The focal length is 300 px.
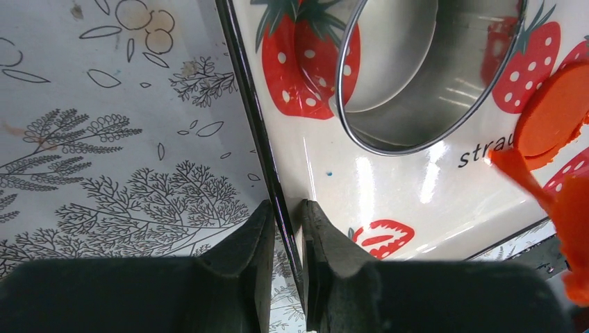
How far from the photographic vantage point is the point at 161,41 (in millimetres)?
96

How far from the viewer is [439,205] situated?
0.206 meters

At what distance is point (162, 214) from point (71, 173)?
0.122 feet

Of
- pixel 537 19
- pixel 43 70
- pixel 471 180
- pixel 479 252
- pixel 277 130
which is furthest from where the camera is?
pixel 479 252

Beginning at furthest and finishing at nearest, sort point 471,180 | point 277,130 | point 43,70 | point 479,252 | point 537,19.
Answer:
1. point 479,252
2. point 471,180
3. point 537,19
4. point 277,130
5. point 43,70

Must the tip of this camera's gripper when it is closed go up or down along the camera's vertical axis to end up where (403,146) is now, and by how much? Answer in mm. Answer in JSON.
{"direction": "up", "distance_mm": 29}

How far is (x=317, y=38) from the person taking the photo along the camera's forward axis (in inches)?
4.13

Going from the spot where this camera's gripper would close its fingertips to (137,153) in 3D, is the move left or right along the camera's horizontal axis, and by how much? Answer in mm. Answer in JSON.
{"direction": "left", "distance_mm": 58}

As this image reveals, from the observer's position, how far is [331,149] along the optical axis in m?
0.143

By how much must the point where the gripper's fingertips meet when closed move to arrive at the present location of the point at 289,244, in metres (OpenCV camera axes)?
(-0.002, 0.023, 0.019)

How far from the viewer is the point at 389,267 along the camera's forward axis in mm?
33

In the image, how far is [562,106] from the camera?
189 millimetres

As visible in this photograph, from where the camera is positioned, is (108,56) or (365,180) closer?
(108,56)

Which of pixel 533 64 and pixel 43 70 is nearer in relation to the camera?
pixel 43 70

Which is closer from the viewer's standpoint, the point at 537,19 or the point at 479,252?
the point at 537,19

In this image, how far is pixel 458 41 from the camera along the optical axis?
12.7 centimetres

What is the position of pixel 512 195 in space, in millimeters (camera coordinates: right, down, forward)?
(175, 21, 238)

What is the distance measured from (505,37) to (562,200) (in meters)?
0.075

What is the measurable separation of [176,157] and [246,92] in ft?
0.127

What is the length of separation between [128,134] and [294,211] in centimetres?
8.4

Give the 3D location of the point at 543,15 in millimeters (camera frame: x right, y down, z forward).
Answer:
(123, -77, 147)

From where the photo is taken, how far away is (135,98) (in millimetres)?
102

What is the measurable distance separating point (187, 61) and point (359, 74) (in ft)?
0.226

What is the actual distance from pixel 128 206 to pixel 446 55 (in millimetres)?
151

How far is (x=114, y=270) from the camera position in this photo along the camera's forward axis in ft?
0.106

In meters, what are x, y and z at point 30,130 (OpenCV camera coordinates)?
(-0.086, -0.013, 0.096)

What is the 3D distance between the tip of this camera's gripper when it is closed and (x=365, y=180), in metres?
0.044
